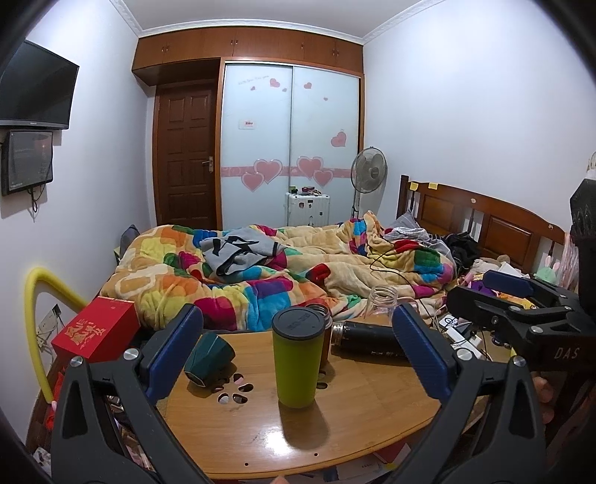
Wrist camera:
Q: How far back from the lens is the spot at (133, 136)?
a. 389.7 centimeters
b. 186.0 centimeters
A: b.
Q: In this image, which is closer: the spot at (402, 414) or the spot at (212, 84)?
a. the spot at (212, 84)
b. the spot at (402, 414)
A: b.
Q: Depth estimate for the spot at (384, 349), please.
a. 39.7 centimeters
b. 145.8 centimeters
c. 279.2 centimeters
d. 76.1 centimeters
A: a.
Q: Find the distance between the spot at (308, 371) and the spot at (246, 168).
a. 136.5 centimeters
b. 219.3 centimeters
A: b.
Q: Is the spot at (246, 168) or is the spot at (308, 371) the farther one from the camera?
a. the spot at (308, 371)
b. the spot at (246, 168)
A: b.
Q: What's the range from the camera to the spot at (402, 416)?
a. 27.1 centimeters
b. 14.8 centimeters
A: a.
